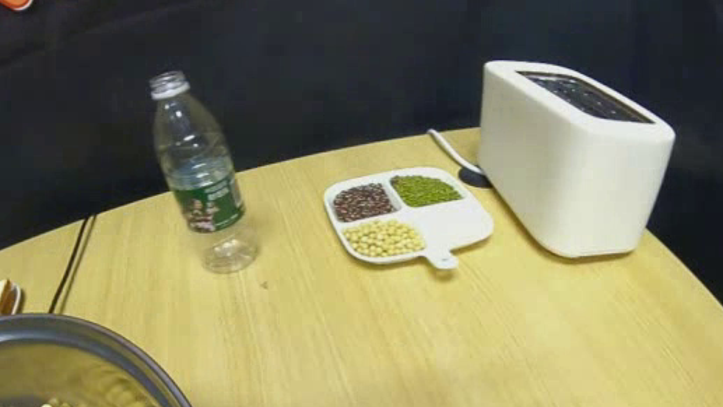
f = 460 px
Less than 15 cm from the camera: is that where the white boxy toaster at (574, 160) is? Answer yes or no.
No
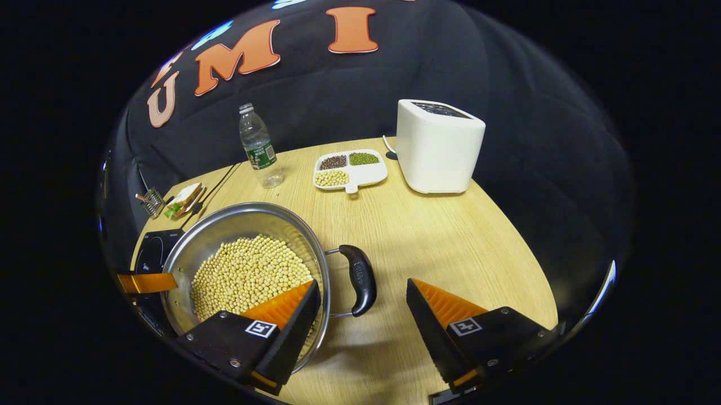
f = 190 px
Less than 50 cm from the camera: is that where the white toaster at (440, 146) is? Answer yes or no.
Yes
